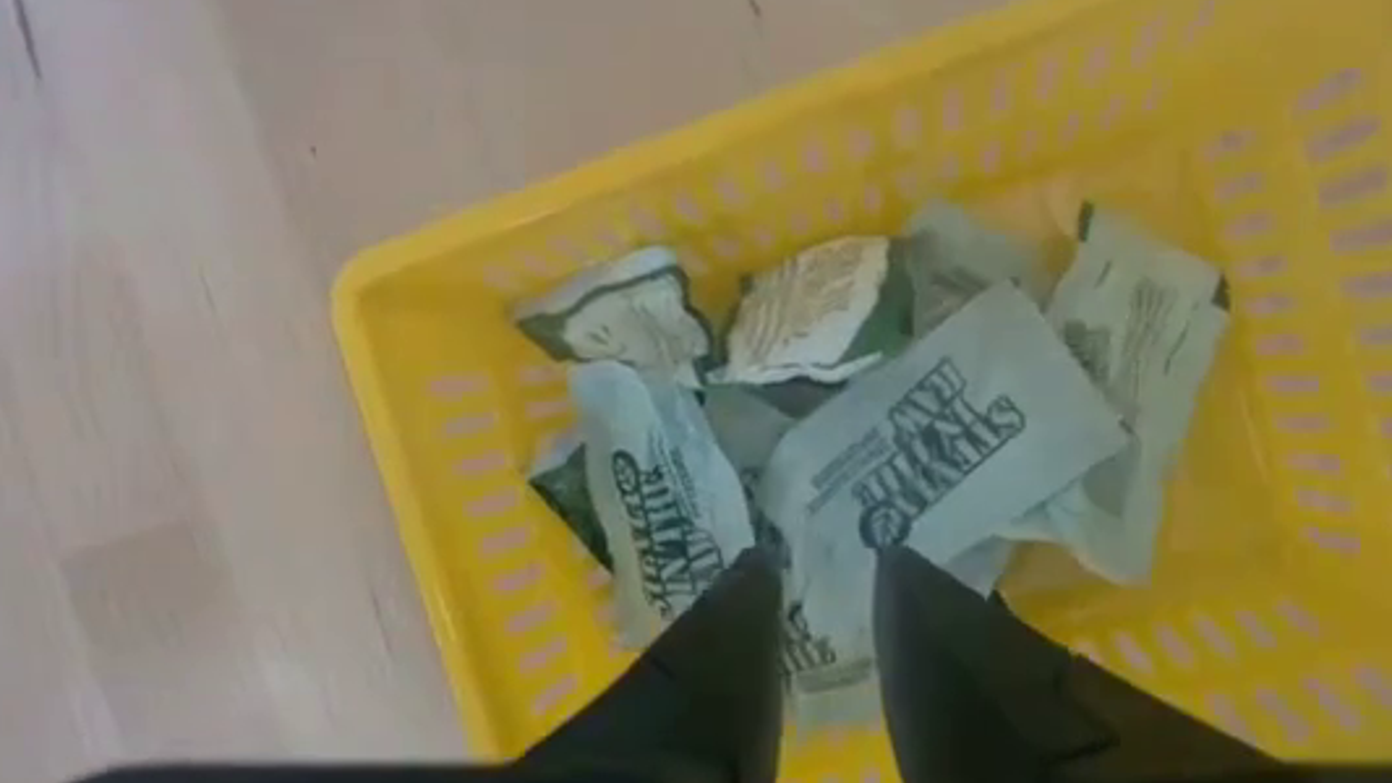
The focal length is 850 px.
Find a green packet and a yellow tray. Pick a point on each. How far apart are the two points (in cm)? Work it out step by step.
Green packet: at (620, 314), depth ≈ 14.9 cm
Yellow tray: at (1260, 113), depth ≈ 13.0 cm
Gap across the image ≈ 10.6 cm
Depth gap = 14.9 − 13.0 = 1.9 cm
Straight-line distance = √(gap across the image² + depth gap²) = √(10.6² + 1.9²) = 10.8 cm
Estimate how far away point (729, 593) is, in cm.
8.8
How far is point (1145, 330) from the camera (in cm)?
14.7
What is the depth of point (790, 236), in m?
0.16
